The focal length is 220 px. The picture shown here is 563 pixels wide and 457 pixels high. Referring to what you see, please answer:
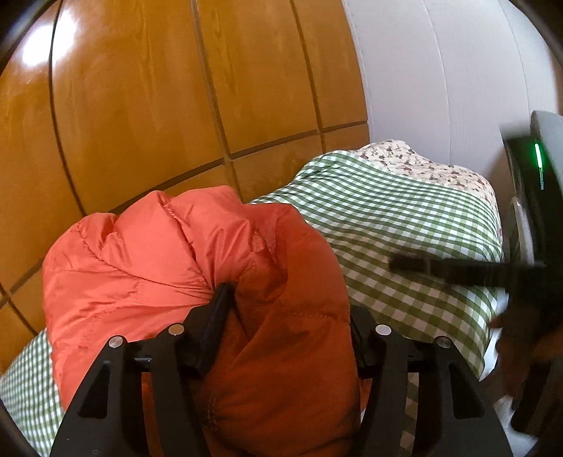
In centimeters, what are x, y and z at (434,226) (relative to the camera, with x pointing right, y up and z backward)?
(33.2, 2.3, -38.9)

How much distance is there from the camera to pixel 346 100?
78.5 centimetres

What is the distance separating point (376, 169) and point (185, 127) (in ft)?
2.03

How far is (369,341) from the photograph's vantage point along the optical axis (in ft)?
0.24

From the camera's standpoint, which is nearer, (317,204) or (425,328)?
(425,328)

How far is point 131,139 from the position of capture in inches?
14.18

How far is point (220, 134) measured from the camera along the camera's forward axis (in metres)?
0.52

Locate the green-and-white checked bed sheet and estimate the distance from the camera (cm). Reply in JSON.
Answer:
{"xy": [387, 218], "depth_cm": 44.3}

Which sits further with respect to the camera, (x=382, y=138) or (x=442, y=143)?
(x=382, y=138)

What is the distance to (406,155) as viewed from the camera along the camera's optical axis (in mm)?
725

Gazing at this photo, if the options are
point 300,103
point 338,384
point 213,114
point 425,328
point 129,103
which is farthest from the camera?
point 300,103

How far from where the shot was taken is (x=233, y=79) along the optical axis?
473 mm

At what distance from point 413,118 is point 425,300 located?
2.963 feet

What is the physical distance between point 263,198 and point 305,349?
0.57m

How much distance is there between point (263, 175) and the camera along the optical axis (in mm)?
665

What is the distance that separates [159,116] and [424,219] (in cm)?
65.1

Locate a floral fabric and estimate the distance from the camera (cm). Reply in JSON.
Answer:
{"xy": [422, 165], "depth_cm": 67.1}

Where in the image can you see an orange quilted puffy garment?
[158,253]

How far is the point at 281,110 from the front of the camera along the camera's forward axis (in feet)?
2.01

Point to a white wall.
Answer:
(440,70)

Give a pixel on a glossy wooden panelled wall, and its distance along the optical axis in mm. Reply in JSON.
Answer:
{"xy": [176, 88], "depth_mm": 376}

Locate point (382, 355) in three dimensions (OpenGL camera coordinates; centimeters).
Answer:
(3.6, -4.3, -6.3)
